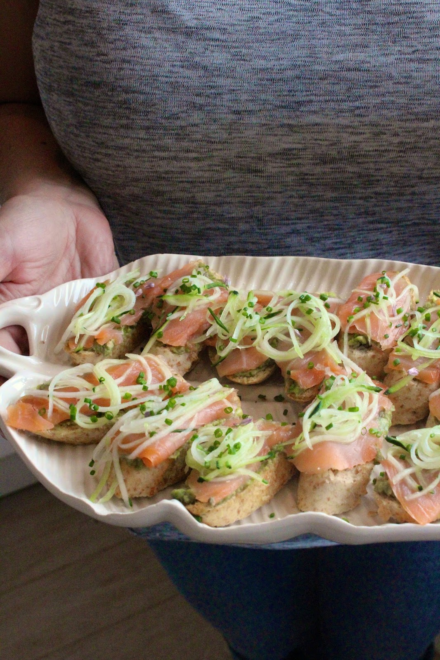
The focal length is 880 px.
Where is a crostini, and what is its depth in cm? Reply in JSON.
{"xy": [92, 399], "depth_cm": 55.1}
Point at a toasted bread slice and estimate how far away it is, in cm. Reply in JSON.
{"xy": [244, 494], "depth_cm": 49.6}
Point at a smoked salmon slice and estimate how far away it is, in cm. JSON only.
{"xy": [239, 480], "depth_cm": 50.0}
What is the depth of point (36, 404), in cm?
55.2
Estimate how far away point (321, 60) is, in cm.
57.7
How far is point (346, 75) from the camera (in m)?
0.58
